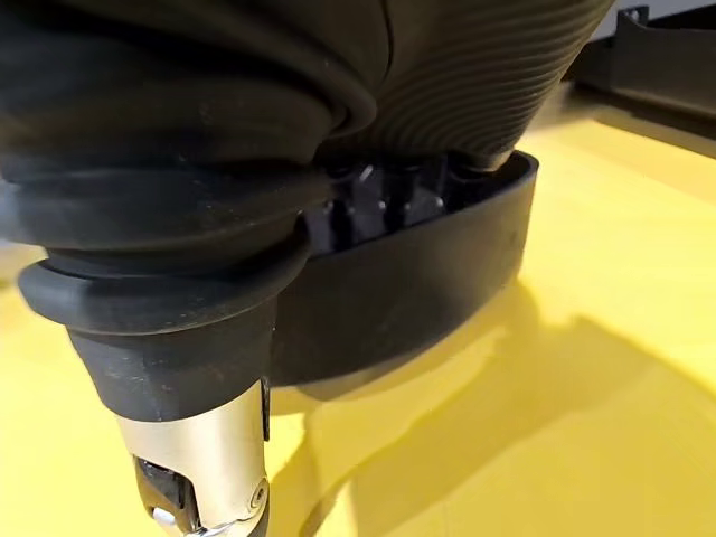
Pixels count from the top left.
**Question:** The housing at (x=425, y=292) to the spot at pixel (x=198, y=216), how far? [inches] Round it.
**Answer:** 3 inches

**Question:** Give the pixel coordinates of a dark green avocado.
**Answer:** Not in frame

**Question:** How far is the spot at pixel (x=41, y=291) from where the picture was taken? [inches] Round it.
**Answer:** 2 inches

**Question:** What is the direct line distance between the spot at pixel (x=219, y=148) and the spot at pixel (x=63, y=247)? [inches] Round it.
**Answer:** 1 inch

